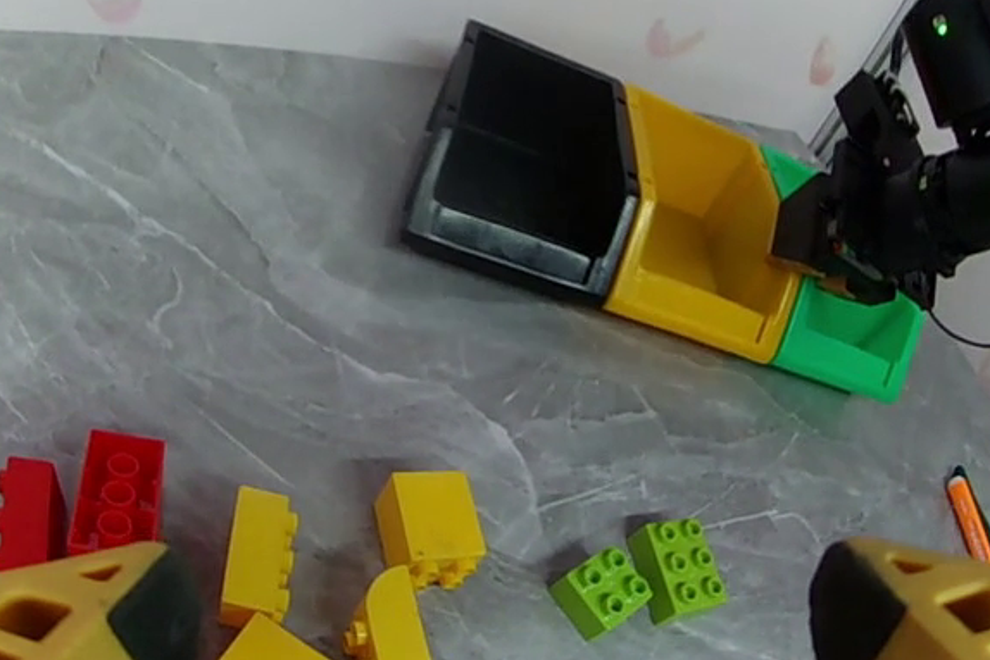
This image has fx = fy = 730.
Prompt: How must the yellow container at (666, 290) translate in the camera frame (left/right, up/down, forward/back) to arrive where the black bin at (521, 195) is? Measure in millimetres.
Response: left 83 mm, up 58 mm, forward 68 mm

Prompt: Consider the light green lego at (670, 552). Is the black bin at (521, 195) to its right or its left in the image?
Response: left

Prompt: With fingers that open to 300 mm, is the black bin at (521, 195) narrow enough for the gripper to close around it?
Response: yes

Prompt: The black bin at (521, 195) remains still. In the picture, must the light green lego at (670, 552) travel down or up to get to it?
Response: up

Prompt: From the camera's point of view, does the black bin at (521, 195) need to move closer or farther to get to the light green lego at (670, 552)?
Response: closer

